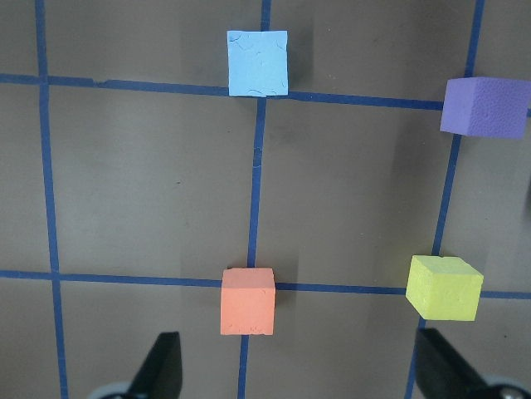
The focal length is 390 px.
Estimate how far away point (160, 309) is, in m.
0.500
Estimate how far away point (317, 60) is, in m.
0.435
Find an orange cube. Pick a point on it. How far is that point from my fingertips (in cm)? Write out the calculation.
Where the fingertips would meet: at (295, 338), depth: about 16.0 cm
Orange cube: at (247, 288), depth: about 43.2 cm
Forward = object depth - fingertip depth = 43.2 - 16.0 = 27.2 cm
Right of the fingertips: about -3.4 cm
Down from the fingertips: about 4.2 cm
Straight-line distance = sqrt(forward^2 + right^2 + down^2) = sqrt(27.2^2 + (-3.4)^2 + 4.2^2) = 27.7 cm
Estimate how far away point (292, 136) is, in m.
0.454
